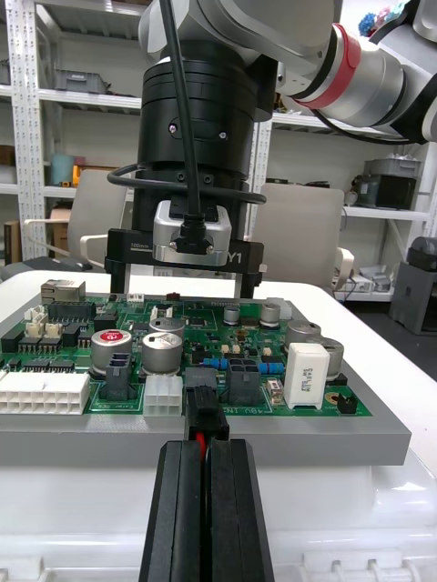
(1) At what distance from the camera does the white block located at [307, 375] appear, in meters?
Solution: 0.143 m
(2) Point [421, 157] or the white connector located at [164, 396]: which one is farther away from the camera?
Solution: point [421, 157]
(3) Which of the two, the board located at [209, 340] or point [41, 92], is further from the camera?
Solution: point [41, 92]
(4) how far away is point [46, 469] from the camera in this shot
(Unit: meters)
Solution: 0.134 m
(5) For this image, is the camera closer to point [325, 167] or not, when compared with point [157, 396]? Answer yes or no.
Solution: no
